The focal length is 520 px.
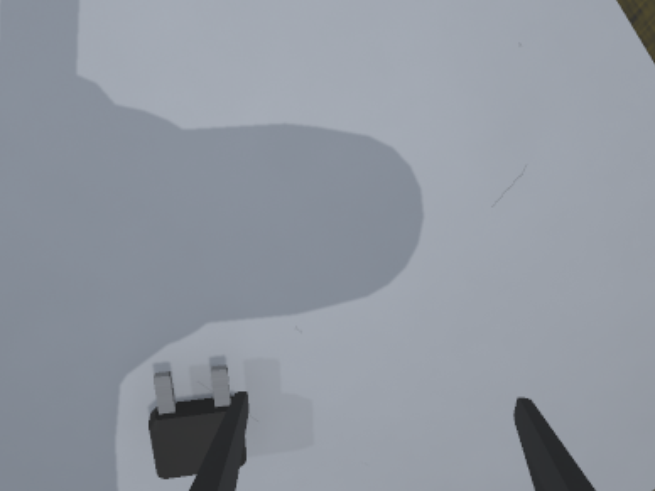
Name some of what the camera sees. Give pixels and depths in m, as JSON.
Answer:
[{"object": "plug", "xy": [186, 426], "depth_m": 0.208}]

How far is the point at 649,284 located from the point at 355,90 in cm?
16.6

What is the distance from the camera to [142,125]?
17.8 cm

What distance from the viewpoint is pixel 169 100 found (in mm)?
176

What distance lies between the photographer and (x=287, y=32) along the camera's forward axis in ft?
0.575

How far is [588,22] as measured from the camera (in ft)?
0.630

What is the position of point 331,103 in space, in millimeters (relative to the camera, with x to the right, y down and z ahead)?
(1, -51, 186)

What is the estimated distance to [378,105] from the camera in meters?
0.190

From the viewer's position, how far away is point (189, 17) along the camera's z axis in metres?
0.168

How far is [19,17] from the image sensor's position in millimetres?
160

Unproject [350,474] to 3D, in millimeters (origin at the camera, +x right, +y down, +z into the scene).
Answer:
(11, 110, 254)

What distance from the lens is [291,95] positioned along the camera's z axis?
0.600ft
